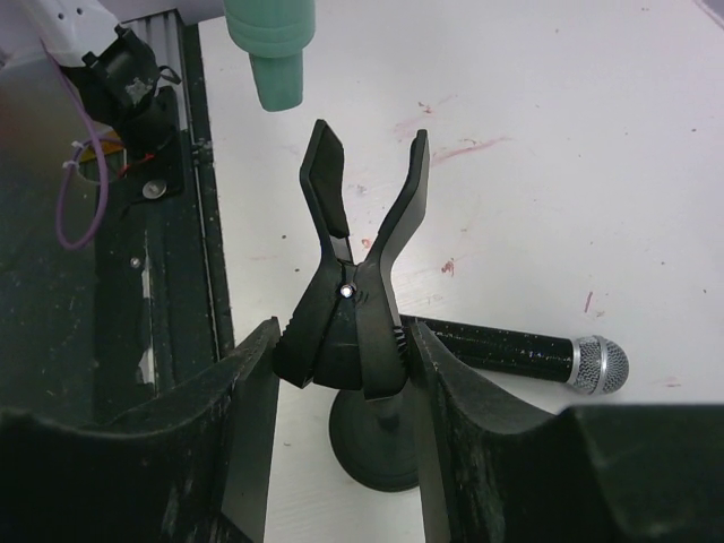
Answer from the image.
Need depth of the spot at pixel 292,379 from the camera. Give it in cm.
Answer: 13.0 cm
What distance is the spot at pixel 302,217 from the camera at? Give it in cm.
Answer: 51.6 cm
Depth-wise, the spot at pixel 531,101 or the spot at pixel 263,477: which comes first?
Answer: the spot at pixel 263,477
the camera and the spot at pixel 603,72 more than 110 cm apart?
Answer: no
I need to know if the spot at pixel 434,306 is closer than 30 cm to the camera.
Answer: no
